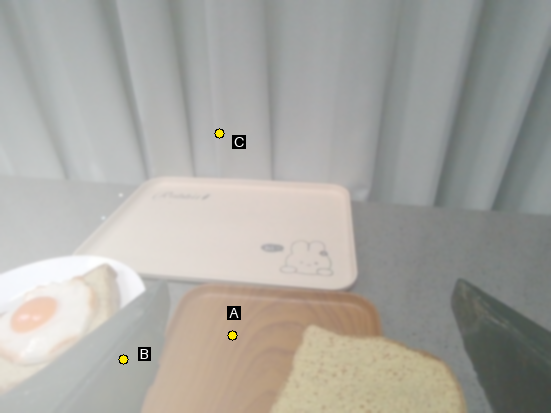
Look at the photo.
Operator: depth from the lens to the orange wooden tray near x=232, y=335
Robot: about 357mm
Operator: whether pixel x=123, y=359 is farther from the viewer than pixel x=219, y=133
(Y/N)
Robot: N
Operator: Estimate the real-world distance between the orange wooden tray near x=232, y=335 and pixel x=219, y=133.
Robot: about 343mm
